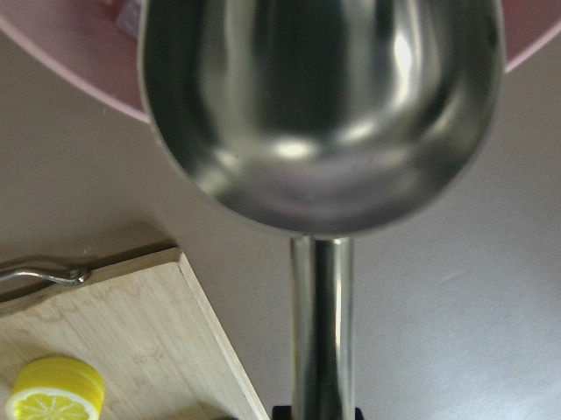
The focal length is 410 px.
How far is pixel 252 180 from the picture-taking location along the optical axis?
0.401 ft

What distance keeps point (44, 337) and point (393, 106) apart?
0.263 m

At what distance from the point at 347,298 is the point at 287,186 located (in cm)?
3.8

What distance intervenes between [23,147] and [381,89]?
0.193 m

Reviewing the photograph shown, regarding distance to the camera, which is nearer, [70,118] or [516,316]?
[70,118]

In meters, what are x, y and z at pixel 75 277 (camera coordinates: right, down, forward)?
(-0.127, 0.043, 0.251)

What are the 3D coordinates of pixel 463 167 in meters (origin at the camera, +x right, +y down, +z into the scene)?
(0.055, -0.012, 0.122)

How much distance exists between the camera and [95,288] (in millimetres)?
250

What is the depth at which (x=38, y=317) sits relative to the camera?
0.256m

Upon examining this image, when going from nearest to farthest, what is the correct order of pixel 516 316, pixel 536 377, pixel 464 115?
pixel 464 115 → pixel 516 316 → pixel 536 377

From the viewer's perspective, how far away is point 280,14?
12.6 centimetres

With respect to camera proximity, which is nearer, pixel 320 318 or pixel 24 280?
pixel 320 318

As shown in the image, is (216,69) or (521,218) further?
(521,218)

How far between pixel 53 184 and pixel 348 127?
184mm

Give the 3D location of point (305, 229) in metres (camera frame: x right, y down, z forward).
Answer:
(0.006, 0.006, 0.109)

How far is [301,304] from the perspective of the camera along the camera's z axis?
0.105 meters

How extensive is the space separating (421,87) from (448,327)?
259mm

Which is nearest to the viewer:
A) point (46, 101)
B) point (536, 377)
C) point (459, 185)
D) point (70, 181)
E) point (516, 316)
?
point (46, 101)

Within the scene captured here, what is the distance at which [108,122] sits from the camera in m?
0.216

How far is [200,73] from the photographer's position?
4.90 inches

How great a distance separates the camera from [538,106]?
23.6cm

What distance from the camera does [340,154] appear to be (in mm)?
125
